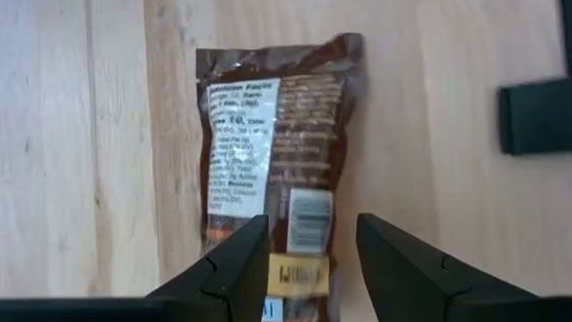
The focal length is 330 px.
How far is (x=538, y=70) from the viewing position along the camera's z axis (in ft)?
0.394

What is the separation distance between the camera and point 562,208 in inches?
4.65

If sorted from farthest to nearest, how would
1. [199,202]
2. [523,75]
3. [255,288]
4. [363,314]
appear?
[199,202] > [363,314] > [523,75] > [255,288]

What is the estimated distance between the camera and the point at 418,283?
2.66 inches

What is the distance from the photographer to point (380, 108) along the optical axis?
0.466ft

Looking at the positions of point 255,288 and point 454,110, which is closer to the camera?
point 255,288

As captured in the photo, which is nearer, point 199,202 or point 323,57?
point 323,57

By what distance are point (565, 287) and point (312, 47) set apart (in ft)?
0.433

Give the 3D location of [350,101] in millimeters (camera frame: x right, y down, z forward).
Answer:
(25, -24, 133)

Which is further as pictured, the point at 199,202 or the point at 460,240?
the point at 199,202

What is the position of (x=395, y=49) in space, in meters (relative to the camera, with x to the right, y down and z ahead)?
(0.045, -0.046, 0.139)

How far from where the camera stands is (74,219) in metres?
0.223

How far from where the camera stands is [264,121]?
0.470 ft

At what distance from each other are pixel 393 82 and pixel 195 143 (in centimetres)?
10.5

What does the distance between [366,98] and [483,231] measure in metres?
0.070

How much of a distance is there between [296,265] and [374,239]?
4.7 centimetres

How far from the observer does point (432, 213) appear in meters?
0.135

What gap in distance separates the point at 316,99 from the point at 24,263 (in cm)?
26.2

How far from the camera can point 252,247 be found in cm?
7.9

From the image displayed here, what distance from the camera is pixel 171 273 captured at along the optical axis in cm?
18.9

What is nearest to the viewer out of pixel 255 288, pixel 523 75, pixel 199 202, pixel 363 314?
pixel 255 288

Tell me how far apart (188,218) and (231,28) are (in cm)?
10.5

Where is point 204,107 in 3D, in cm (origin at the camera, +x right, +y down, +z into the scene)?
(-4.0, -2.7, 16.4)
